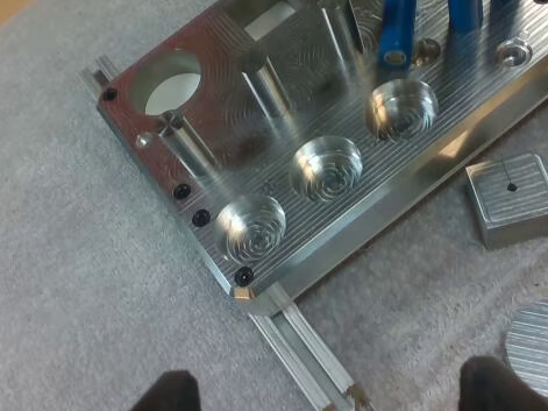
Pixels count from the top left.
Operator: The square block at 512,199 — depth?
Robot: roughly 37.1 centimetres
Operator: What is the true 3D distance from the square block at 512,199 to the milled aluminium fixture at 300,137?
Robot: roughly 11.9 centimetres
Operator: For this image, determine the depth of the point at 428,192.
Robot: roughly 41.8 centimetres
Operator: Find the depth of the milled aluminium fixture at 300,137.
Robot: roughly 39.4 centimetres
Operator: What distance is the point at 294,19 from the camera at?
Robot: roughly 43.4 centimetres
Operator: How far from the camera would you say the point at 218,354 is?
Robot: roughly 41.4 centimetres
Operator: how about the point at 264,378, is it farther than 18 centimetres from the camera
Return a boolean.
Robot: true
